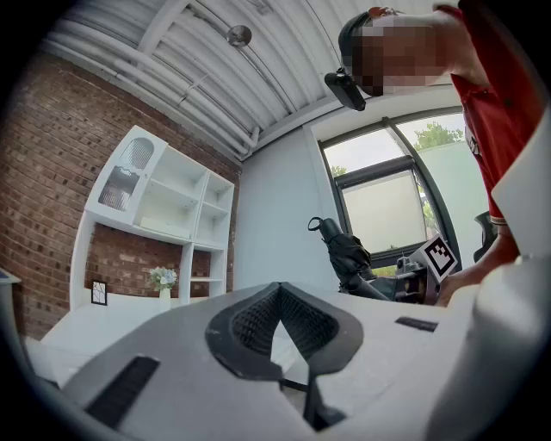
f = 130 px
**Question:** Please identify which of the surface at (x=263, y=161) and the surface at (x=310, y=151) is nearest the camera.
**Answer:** The surface at (x=310, y=151)

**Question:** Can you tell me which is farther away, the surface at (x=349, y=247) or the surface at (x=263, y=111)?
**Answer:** The surface at (x=263, y=111)

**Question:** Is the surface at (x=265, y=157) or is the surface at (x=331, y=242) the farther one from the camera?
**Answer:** The surface at (x=265, y=157)

